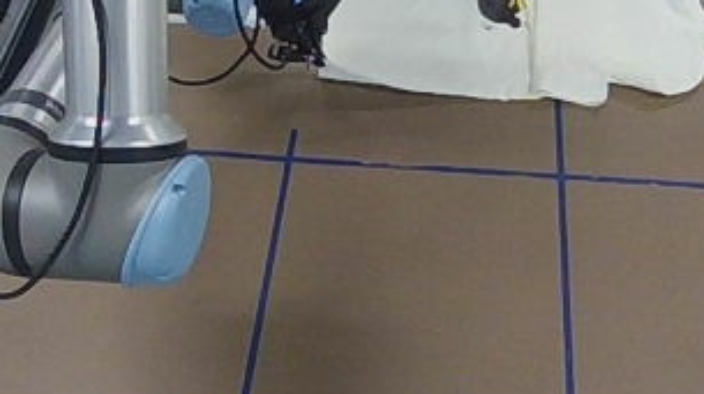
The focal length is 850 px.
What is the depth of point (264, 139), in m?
1.280
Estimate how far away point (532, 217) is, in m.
1.203
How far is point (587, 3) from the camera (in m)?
1.454
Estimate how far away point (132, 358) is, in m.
1.075
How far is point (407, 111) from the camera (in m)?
1.316
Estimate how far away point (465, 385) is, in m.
1.058
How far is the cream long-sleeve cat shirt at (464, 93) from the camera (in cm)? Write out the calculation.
Edges: (324, 79), (603, 107)
True size: about 43.4 cm
Size in the image = sqrt((603 - 324)^2 + (107 - 79)^2) = 280 px
Depth = focal length * true size / size in the image = 850 * 43.4 / 280 = 131.8 cm
